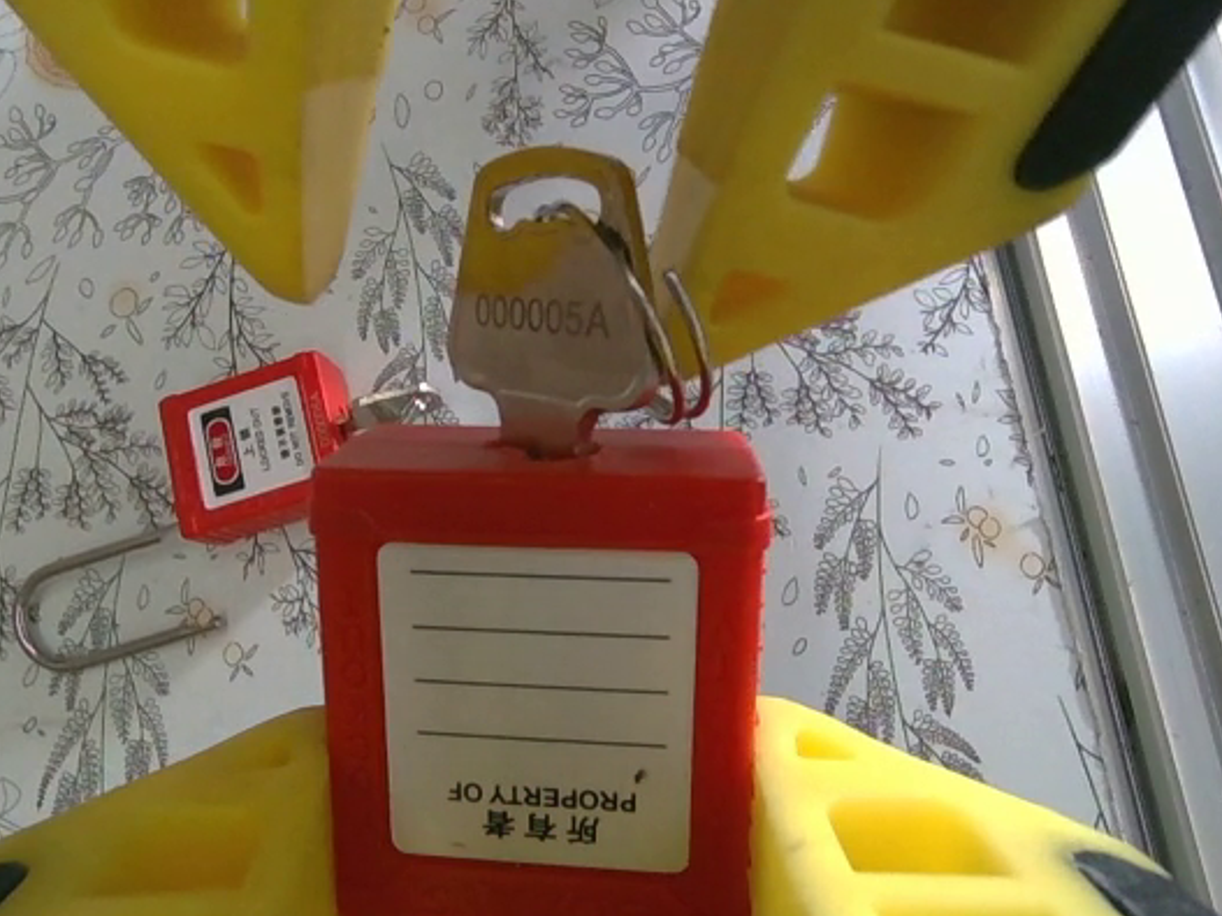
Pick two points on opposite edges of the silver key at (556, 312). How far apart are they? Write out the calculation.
True size ~ 2.4 cm
Edges: (504, 157), (594, 425)
Apparent size = sqrt((594 - 504)**2 + (425 - 157)**2) = 283 px
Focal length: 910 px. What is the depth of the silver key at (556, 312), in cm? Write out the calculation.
Depth = focal length * true size / apparent size = 910 * 2.4 / 283 = 7.7 cm
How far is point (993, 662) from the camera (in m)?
0.213
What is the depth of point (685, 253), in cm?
7.4
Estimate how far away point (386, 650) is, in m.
0.076
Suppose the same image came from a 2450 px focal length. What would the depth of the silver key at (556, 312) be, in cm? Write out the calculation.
Depth = focal length * true size / apparent size = 2450 * 2.4 / 283 = 20.8 cm
